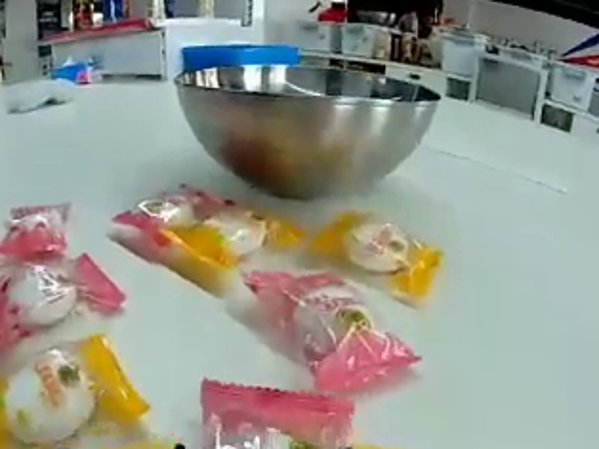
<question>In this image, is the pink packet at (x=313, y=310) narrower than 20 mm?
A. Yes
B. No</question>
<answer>B</answer>
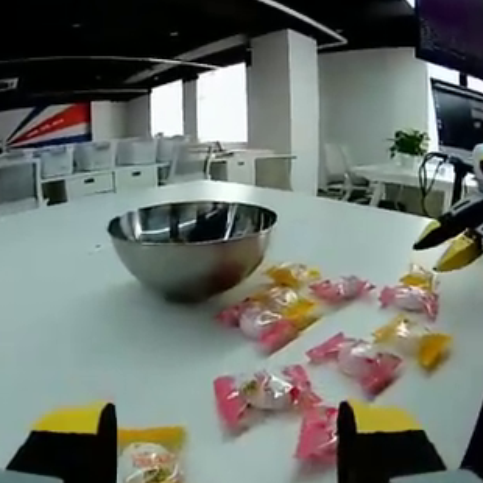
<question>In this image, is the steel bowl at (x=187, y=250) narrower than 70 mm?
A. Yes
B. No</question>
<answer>B</answer>
